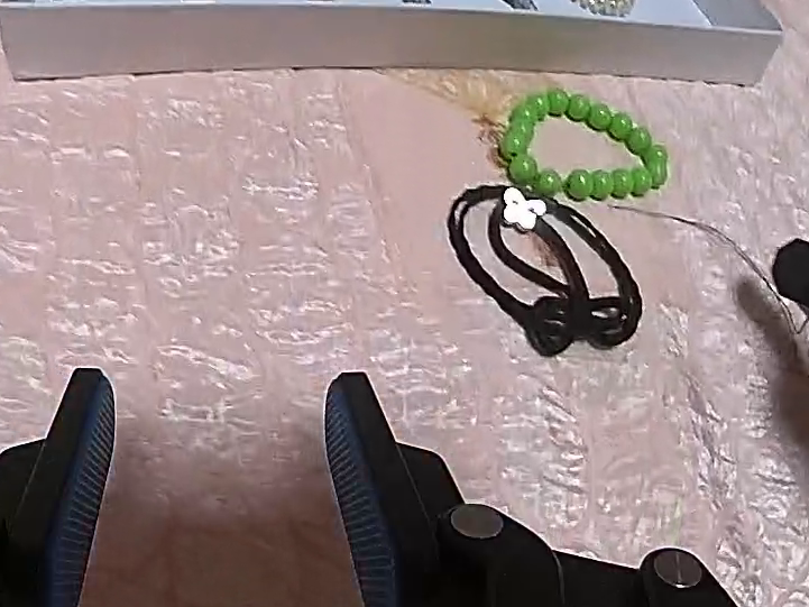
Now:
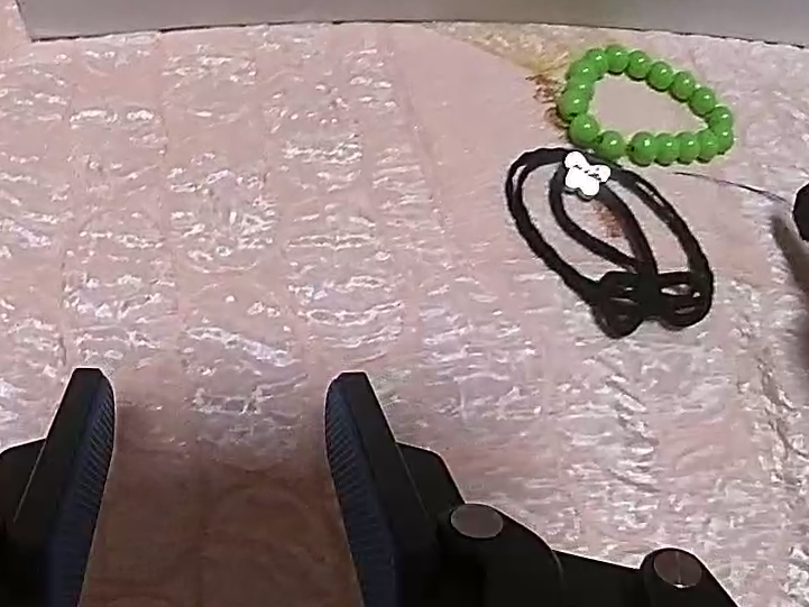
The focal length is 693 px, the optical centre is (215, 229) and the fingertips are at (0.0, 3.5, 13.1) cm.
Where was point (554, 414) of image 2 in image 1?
[489, 423]
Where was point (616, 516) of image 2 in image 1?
[548, 515]
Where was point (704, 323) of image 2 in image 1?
[631, 342]
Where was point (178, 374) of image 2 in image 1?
[150, 386]
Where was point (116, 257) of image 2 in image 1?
[93, 282]
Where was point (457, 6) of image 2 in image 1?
[408, 53]
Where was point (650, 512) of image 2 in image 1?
[580, 511]
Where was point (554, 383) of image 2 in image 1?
[490, 396]
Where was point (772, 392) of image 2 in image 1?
[699, 405]
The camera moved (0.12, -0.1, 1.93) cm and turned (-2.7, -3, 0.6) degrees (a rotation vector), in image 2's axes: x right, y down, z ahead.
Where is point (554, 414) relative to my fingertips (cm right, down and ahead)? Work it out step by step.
Match in image 1: (489, 423)
Lens distortion: too large to triangulate
Estimated depth ≈ 14.2 cm
Right of the camera ≈ 7.8 cm
Down from the camera ≈ 4.3 cm
From the fingertips = (right, down, depth) - fingertips = (7.8, 4.3, 14.2) - (0.0, 3.5, 13.1) = (7.8, 0.8, 1.1) cm
Is that point where the fingertips would close? no
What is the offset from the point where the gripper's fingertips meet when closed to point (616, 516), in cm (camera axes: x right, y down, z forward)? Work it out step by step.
Match in image 1: (548, 515)
Lens distortion: too large to triangulate
Estimated depth ≈ 12.7 cm
Right of the camera ≈ 9.0 cm
Down from the camera ≈ 6.5 cm
From the fingertips = (right, down, depth) - fingertips = (9.0, 6.5, 12.7) - (0.0, 3.5, 13.1) = (9.0, 3.0, -0.4) cm
Is that point where the fingertips would close? no
